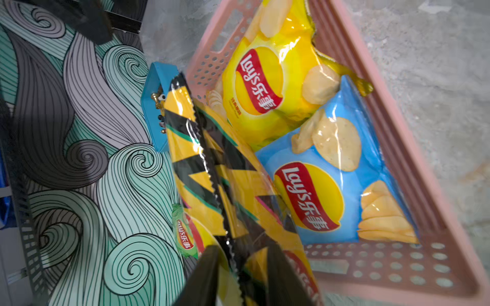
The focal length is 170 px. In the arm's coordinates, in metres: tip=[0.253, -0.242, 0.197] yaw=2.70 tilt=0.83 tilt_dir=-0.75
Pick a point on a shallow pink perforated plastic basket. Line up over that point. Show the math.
Shallow pink perforated plastic basket: at (434, 272)
Going straight down, the gripper lands at: (327, 186)
Error right in the picture ≈ 0.085 m
Error up in the picture ≈ -0.049 m
Picture right, in the arm's axes = (cos(yaw), sin(yaw)) = (cos(2.70), sin(2.70)) = (-0.904, 0.427)
Picture up, in the arm's axes = (-sin(yaw), cos(yaw)) = (-0.427, -0.904)
Move = error right · picture right + error up · picture up = 0.085 · (-0.904, 0.427) + (-0.049) · (-0.427, -0.904) = (-0.056, 0.081) m
New position = tip + move = (0.253, -0.242) + (-0.056, 0.081) = (0.197, -0.161) m
Distance to move = √((-0.056)² + 0.081²) = 0.098 m
Lined up already (within 0.02 m)? 0.098 ≥ 0.02, so no
